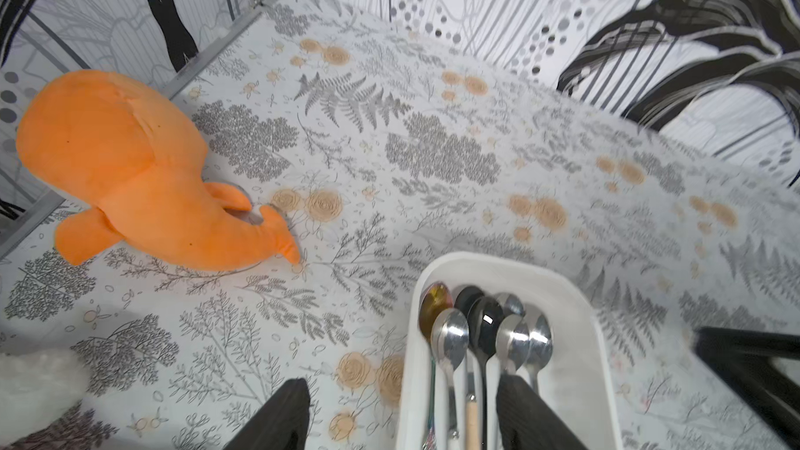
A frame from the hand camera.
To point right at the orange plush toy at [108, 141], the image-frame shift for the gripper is up.
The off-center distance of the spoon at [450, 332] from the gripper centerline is 48 millimetres to the right.
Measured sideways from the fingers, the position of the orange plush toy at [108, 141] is 219 millimetres to the left.
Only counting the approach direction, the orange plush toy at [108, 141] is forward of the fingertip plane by 163 millimetres.
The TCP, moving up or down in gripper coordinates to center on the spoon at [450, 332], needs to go 118 millimetres down.
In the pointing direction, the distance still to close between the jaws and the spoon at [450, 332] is 136 millimetres.
